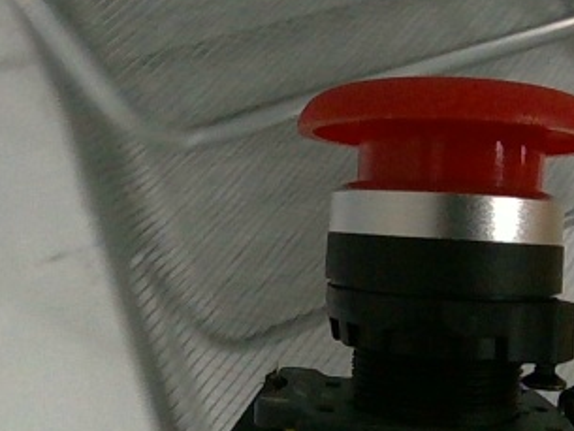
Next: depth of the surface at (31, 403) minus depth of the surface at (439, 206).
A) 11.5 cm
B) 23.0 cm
B) 23.0 cm
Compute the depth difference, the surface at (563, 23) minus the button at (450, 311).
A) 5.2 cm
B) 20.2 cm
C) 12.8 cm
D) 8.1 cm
C) 12.8 cm
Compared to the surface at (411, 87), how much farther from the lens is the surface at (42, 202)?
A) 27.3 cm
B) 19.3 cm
A) 27.3 cm
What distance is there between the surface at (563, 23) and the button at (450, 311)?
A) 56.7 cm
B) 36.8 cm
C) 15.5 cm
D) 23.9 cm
C) 15.5 cm
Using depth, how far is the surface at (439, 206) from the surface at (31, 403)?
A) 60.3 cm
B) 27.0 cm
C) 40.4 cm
B) 27.0 cm
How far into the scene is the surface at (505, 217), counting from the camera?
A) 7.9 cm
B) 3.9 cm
A) 7.9 cm
